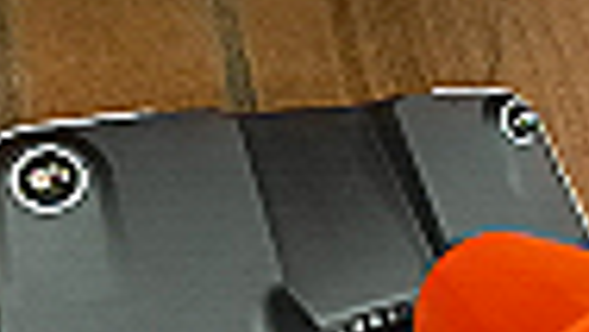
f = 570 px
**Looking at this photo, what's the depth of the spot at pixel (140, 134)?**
51.6 cm

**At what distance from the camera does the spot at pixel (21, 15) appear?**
79.3 cm

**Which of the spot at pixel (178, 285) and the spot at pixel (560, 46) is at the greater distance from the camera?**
The spot at pixel (560, 46)

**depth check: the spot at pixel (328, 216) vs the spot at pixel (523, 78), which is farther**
The spot at pixel (523, 78)

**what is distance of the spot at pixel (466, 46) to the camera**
112.9 cm

